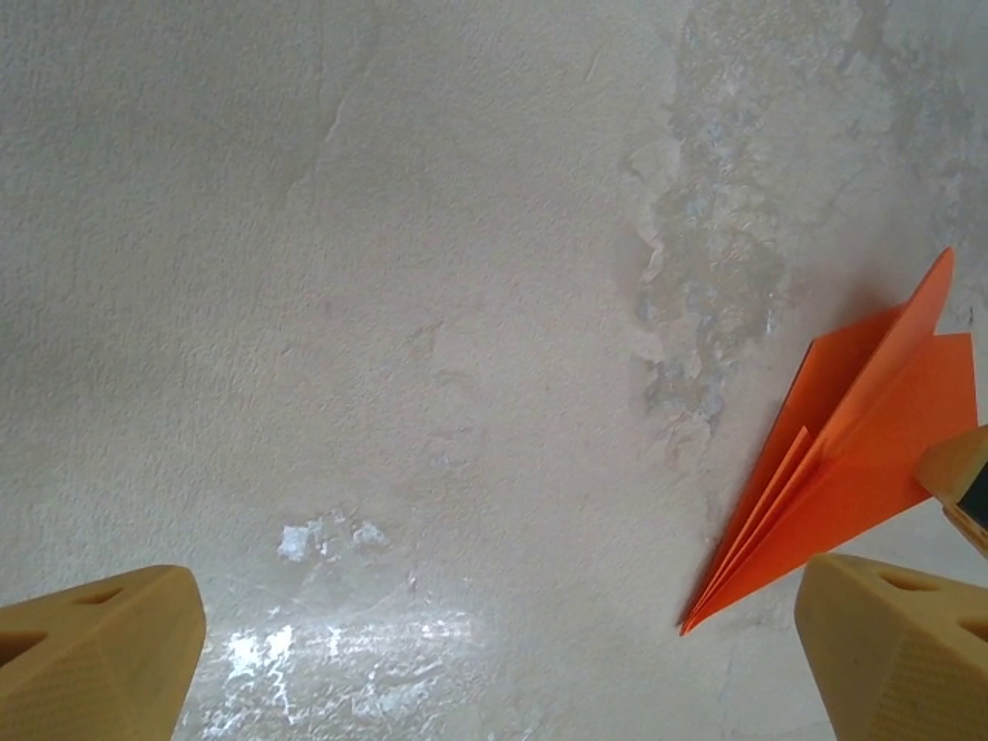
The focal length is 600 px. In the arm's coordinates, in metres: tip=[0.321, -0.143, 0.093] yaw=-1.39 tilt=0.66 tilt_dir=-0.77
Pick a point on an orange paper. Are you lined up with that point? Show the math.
Orange paper: pixel (883, 389)
Spot straight below the gripper: (337, 472)
Error right in the picture: about 0.248 m
Error up in the picture: about 0.009 m
Picture right, in the arm's axes = (cos(yaw), sin(yaw)) = (cos(-1.39), sin(-1.39)) = (0.180, -0.984)
Picture up, in the arm's axes = (-sin(yaw), cos(yaw)) = (0.984, 0.180)
Move = error right * picture right + error up * picture up = 0.248 * (0.180, -0.984) + 0.009 * (0.984, 0.180) = (0.053, -0.242) m
New position = tip + move = (0.321, -0.143) + (0.053, -0.242) = (0.374, -0.385) m
Distance to move = sqrt(0.053^2 + (-0.242)^2) = 0.248 m
Lined up (within 0.02 m)? 0.248 >= 0.02, so no
